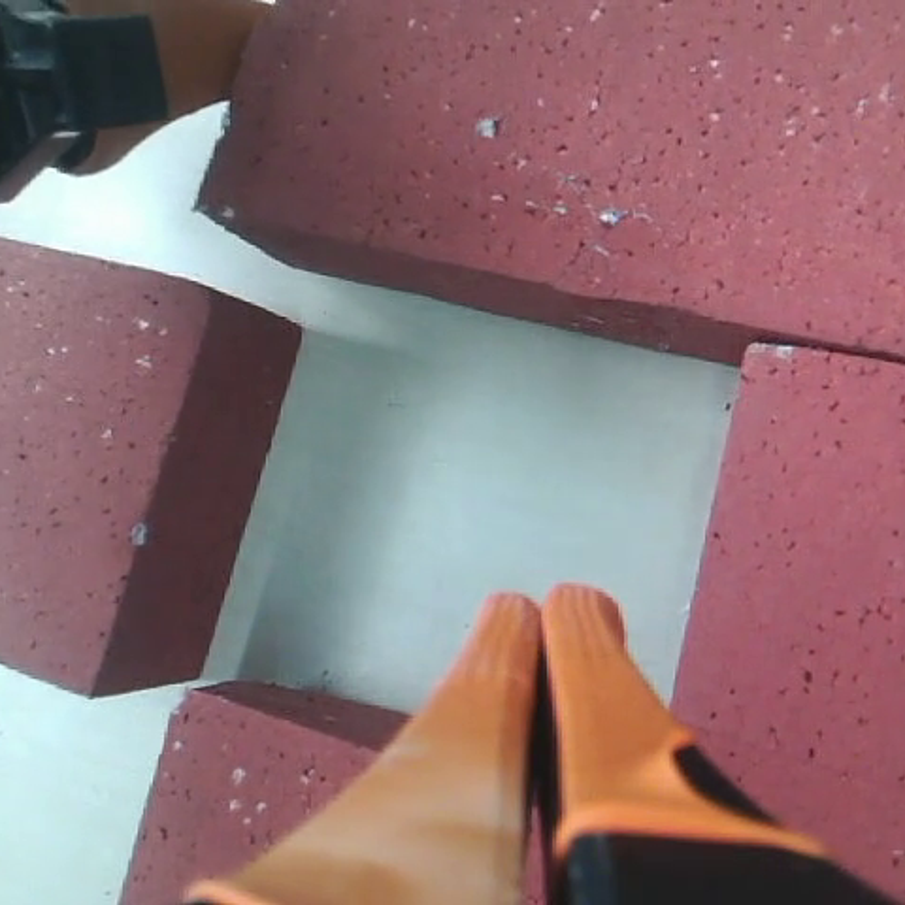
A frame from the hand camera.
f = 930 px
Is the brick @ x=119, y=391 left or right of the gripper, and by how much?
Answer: Left 123 mm
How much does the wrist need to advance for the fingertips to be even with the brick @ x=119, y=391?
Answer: 157 mm
